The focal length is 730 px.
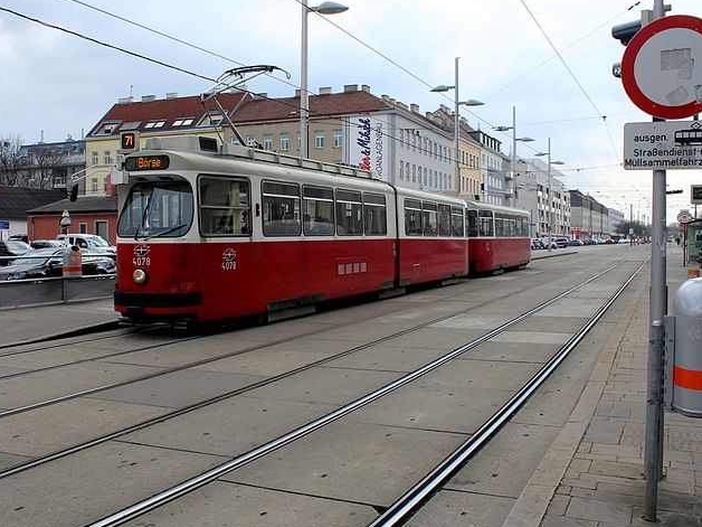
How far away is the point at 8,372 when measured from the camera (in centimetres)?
902

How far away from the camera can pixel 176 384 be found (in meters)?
8.29

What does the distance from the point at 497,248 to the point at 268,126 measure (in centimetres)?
4415

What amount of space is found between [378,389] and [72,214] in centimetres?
6226

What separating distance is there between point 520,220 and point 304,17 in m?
17.7

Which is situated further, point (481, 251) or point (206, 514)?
point (481, 251)

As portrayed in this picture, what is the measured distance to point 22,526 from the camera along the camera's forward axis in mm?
4187

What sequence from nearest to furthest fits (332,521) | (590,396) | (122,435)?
(332,521), (122,435), (590,396)

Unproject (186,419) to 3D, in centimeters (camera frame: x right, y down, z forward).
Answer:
(-154, 145, 674)

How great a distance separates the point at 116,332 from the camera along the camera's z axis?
12.8 metres

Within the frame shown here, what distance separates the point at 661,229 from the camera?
4.11 m

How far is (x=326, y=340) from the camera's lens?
11.8 m

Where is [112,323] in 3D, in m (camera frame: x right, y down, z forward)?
(-4.41, 1.11, 13.32)

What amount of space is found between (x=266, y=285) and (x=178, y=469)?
8.32m

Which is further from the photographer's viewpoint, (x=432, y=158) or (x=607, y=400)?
(x=432, y=158)

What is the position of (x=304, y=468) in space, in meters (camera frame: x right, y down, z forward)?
(-0.34, 1.50, 5.34)

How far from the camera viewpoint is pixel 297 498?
4713 mm

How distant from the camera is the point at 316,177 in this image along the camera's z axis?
15445 mm

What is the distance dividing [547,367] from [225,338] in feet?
17.4

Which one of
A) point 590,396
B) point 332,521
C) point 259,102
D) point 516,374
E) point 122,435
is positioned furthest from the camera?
point 259,102

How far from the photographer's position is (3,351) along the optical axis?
10678 mm

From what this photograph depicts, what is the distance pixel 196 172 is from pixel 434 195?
13.0 metres

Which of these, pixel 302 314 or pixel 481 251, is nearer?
pixel 302 314
